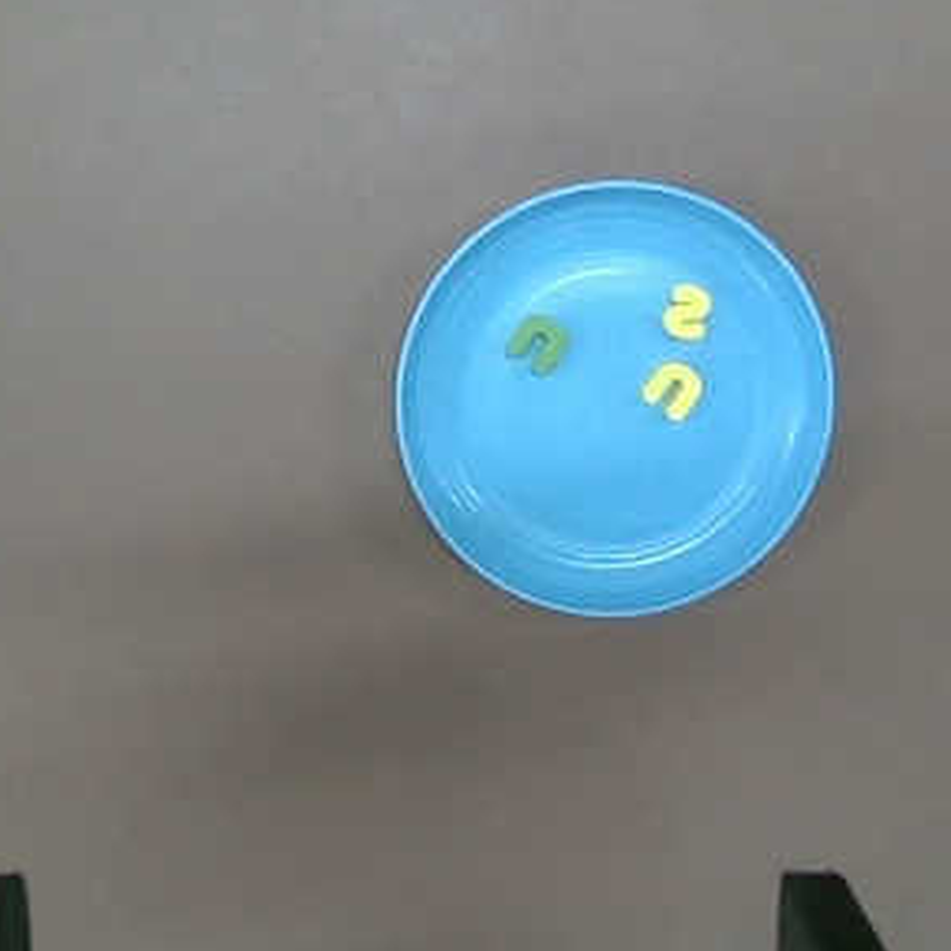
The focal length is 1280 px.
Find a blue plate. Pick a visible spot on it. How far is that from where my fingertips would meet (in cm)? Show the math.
Where the fingertips would meet: at (409, 902), depth ≈ 16.4 cm
Blue plate: at (614, 365), depth ≈ 58.7 cm
Forward = object depth - fingertip depth = 58.7 - 16.4 = 42.3 cm
Right of the fingertips ≈ 6.8 cm
Down from the fingertips ≈ -8.8 cm
Total distance = sqrt(forward^2 + right^2 + down^2) = sqrt(42.3^2 + 6.8^2 + (-8.8)^2) = 43.7 cm
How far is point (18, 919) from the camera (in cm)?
15.1
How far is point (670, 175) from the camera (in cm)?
58.1
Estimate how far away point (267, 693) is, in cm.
61.0
